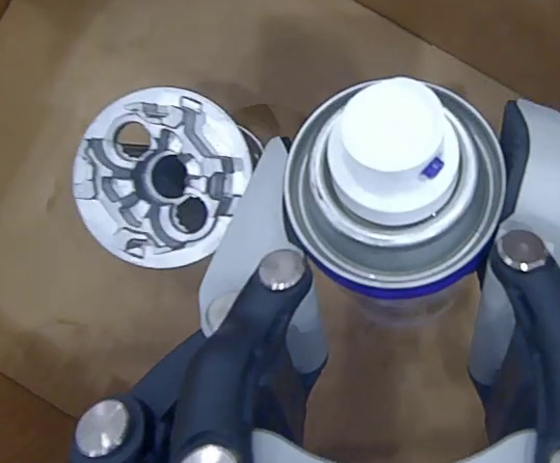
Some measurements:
What's the camera depth reading for point column 488, row 88?
=> Approximately 196 mm.
What's the length of the vector from point column 145, row 173 to point column 172, row 163?
=> Approximately 9 mm.
depth from camera for point column 432, row 149
=> Approximately 78 mm.
Taking 60 mm as the threshold, is point column 256, row 313 beyond it from the camera?
=> Yes.
In this picture, how far from the camera is point column 297, row 234?
=> Approximately 98 mm.
Along the viewing direction, how far away is point column 172, row 163?
=> Approximately 182 mm.
